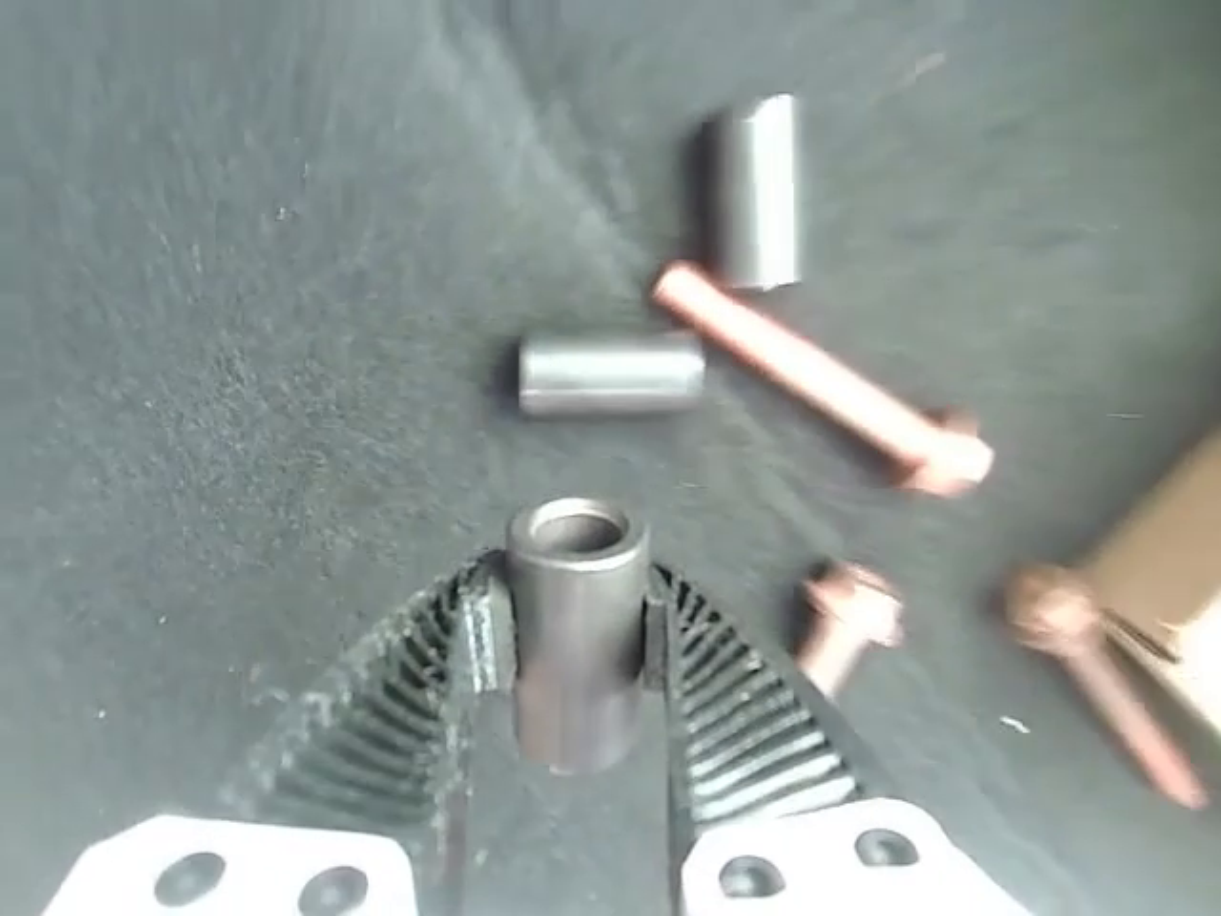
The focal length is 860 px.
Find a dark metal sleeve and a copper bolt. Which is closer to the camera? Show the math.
Dark metal sleeve: pixel (586, 630), depth ~ 11.9 cm
Copper bolt: pixel (939, 453), depth ~ 19.8 cm
Depths: 11.9 < 19.8
Closer: dark metal sleeve
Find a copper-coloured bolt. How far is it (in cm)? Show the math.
Position in the image: (859, 609)
Edge pixels: (806, 582), (863, 649)
Size in the image = sqrt((863 - 806)**2 + (649 - 582)**2) = 88 px
True size ~ 2.2 cm
Distance = focal length * true size / size in the image = 860 * 2.2 / 88 = 21.5 cm
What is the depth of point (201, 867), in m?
0.074
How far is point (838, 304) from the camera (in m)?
0.191
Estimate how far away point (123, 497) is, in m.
0.195
